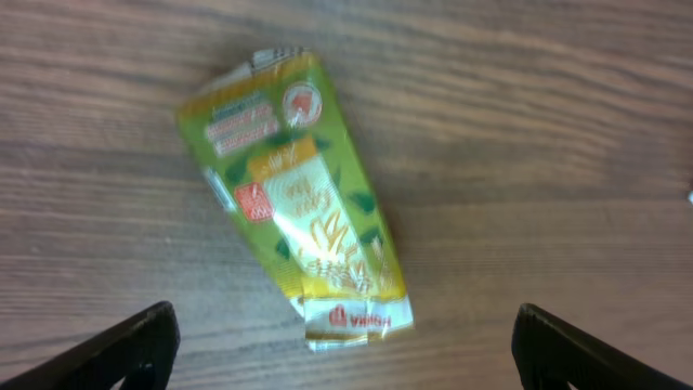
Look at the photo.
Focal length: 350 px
The separation between the fingertips and the packet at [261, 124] measures 7.5 cm.
